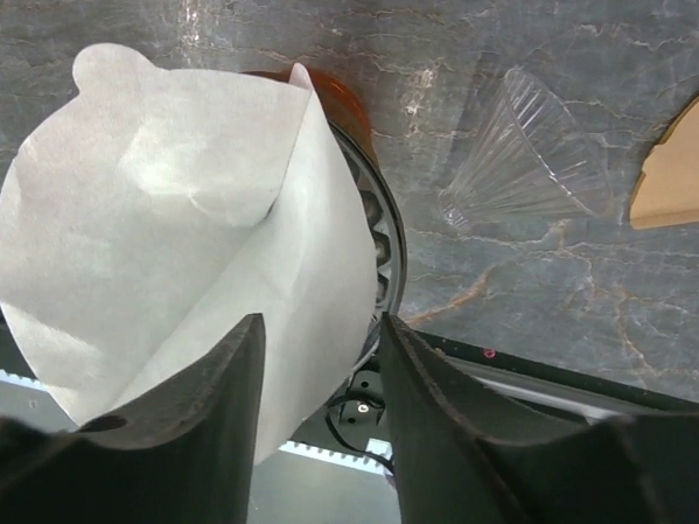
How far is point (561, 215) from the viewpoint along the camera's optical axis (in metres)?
0.346

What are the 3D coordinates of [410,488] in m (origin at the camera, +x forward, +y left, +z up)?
(0.106, -0.013, -0.048)

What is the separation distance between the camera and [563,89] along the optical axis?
0.310 metres

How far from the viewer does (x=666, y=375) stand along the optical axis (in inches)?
15.76

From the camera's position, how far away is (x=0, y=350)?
0.411 m

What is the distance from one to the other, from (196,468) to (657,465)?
0.205 feet

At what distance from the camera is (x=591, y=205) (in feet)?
1.123

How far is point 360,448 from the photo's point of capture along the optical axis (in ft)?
1.454

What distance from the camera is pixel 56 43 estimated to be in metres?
0.307

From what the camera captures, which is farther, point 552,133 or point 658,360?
point 658,360

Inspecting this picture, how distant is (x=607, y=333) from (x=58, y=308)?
373 mm

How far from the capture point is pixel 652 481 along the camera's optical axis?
3.3 centimetres

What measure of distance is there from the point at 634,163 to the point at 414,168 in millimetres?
140

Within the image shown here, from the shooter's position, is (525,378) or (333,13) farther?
(525,378)

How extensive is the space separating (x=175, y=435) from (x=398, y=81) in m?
0.285

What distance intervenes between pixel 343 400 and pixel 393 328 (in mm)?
300

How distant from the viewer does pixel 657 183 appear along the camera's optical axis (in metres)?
0.328

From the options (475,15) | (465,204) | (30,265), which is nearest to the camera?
(30,265)

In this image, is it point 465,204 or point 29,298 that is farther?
point 465,204

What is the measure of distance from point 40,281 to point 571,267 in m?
0.334

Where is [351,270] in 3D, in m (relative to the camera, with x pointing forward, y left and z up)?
(0.137, 0.000, -0.002)

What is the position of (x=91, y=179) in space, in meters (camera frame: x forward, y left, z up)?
(0.129, 0.068, 0.022)

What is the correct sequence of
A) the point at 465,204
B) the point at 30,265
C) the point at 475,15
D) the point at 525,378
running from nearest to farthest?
the point at 30,265, the point at 475,15, the point at 465,204, the point at 525,378
